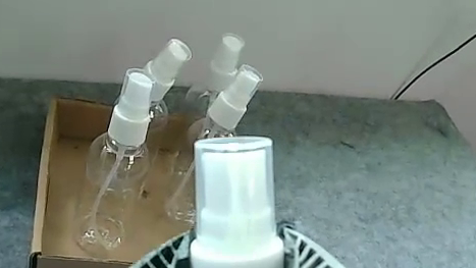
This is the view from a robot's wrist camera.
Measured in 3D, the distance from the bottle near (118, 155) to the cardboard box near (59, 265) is 8 cm.
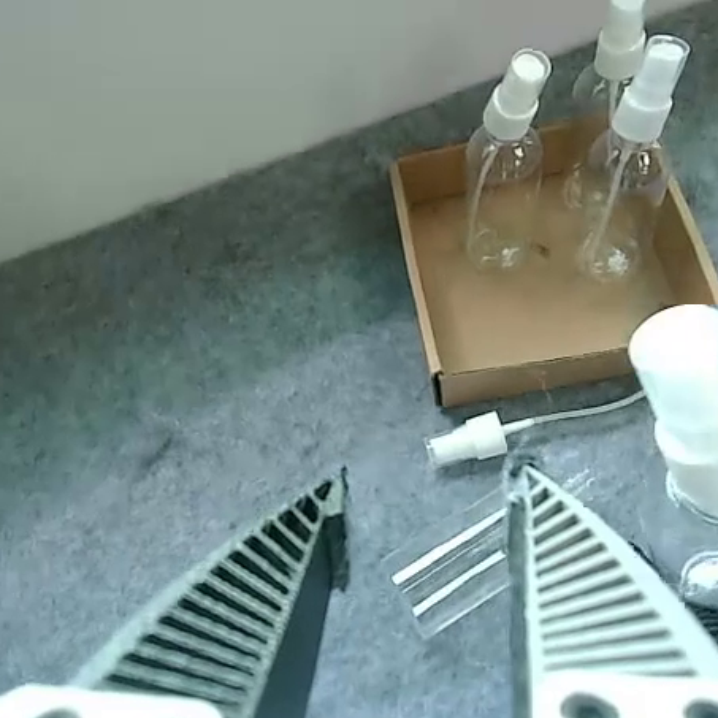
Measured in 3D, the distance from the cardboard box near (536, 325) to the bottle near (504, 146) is 10 cm.
